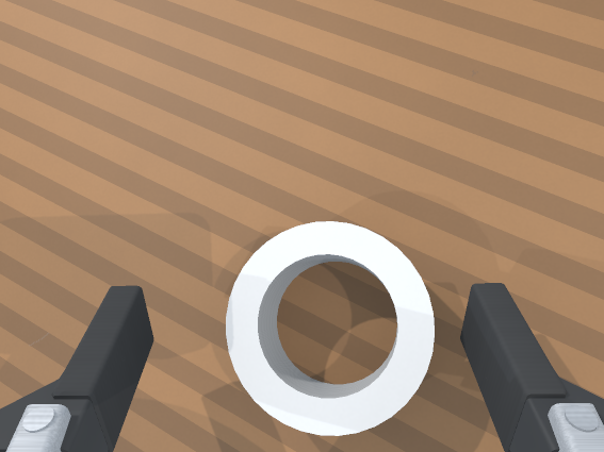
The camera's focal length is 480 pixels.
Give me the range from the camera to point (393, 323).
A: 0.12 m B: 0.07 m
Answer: A
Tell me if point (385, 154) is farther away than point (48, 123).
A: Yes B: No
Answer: B
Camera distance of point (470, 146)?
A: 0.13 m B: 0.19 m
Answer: A
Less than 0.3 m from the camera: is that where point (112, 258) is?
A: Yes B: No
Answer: A
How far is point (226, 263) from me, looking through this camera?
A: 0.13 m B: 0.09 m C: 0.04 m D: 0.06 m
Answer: A
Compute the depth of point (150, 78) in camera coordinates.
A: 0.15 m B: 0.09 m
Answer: A
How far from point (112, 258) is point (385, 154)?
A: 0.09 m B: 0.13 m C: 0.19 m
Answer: A
